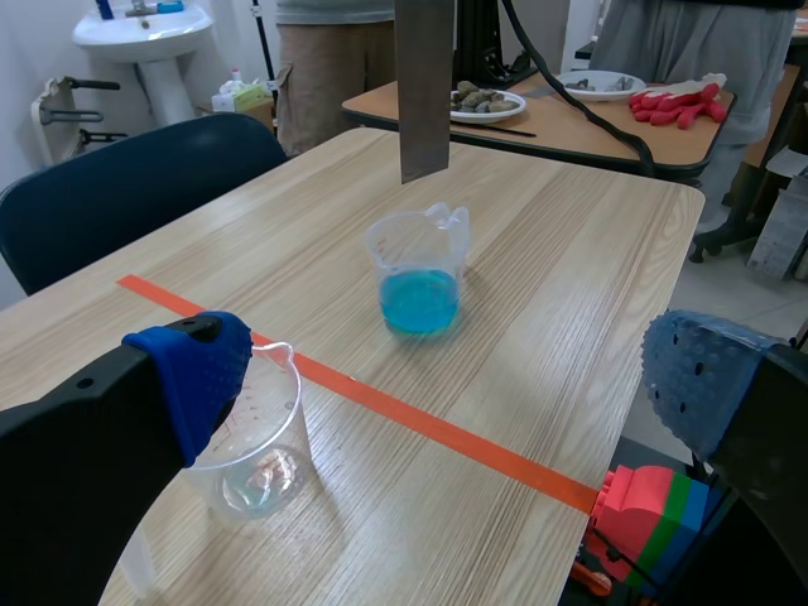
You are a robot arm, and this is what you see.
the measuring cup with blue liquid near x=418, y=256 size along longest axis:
4.5 in.
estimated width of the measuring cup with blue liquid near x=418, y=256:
3.0 in.
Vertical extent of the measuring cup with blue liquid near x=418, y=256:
3.2 in.
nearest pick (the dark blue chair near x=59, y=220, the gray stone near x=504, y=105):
The dark blue chair.
